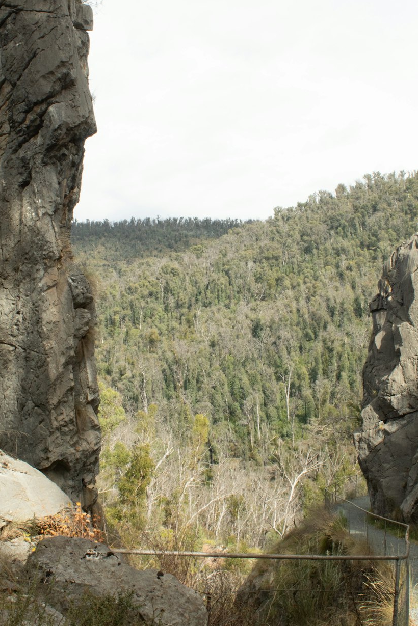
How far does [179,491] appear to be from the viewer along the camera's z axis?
1152 inches

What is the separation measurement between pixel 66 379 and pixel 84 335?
4.18 ft

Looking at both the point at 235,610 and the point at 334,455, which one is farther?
the point at 334,455

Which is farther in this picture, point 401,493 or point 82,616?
point 401,493

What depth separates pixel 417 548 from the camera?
12.1m

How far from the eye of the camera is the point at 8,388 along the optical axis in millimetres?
8734

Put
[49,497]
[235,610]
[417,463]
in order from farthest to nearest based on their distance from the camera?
[417,463]
[49,497]
[235,610]

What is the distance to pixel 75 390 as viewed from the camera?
10018 mm

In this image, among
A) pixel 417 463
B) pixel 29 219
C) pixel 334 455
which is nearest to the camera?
pixel 29 219

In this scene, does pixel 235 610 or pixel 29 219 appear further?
pixel 29 219

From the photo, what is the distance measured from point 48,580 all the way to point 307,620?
4230mm

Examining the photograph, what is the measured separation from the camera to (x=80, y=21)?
11543mm

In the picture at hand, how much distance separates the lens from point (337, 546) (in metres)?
9.56

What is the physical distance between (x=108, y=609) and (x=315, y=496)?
32.3 m

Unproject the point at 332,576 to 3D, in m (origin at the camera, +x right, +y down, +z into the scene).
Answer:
(1.71, 3.65, 8.34)

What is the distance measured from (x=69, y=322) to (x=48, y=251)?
44.1 inches

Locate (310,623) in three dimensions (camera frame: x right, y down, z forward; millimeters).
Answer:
(1200, 3678, 7163)

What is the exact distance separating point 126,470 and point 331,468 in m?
19.0

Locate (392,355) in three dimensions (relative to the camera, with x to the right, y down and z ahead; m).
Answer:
(5.87, 1.35, 18.99)

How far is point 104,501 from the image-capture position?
94.4 feet

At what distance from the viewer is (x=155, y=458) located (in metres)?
38.2

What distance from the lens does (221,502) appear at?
3458cm

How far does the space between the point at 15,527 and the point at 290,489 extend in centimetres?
3357
